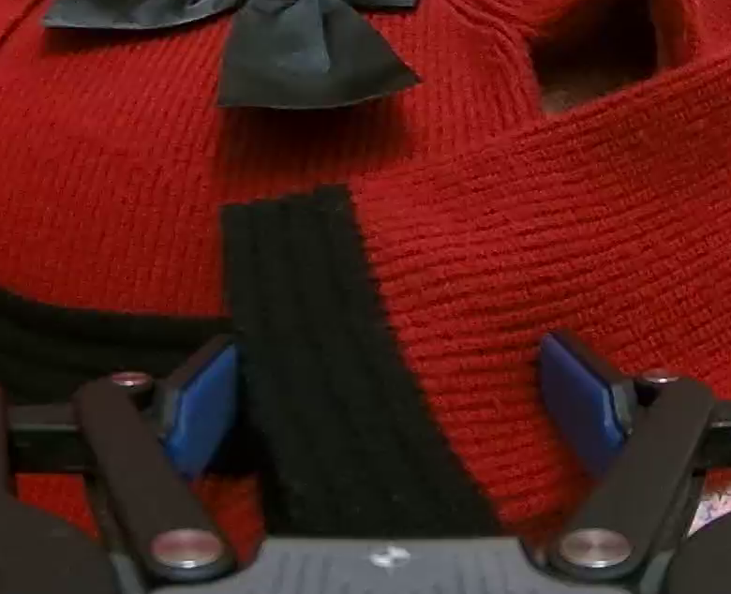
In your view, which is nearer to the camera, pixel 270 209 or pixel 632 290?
pixel 632 290

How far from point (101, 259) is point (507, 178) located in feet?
0.38

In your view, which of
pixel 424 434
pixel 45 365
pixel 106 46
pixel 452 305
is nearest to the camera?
pixel 424 434

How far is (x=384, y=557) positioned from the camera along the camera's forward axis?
6.0 cm

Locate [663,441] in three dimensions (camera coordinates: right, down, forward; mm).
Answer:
(36, 19, 79)

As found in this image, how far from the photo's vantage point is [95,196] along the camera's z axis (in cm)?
20.1

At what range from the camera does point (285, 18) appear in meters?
0.24

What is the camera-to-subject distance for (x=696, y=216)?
0.17m

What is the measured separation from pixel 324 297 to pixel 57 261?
0.09 meters

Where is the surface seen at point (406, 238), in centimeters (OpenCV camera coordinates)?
(1.0, -1.4, 17.1)

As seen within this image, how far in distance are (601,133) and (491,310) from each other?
0.06 metres

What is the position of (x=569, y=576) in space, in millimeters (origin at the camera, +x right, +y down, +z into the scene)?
(18, 26, 58)

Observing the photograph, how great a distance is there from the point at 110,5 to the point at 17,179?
9.4cm

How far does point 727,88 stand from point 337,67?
0.409 ft

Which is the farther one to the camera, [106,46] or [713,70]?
[106,46]

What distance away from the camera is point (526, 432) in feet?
0.49

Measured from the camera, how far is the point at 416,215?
17.7 cm

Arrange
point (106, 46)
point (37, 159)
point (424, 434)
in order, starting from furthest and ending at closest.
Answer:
point (106, 46) > point (37, 159) > point (424, 434)

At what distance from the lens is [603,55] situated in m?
0.22

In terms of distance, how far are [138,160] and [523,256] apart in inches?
4.76

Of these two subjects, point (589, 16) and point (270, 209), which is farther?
point (589, 16)

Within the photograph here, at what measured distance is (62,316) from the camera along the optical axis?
18.1 centimetres

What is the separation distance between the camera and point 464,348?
0.505 ft
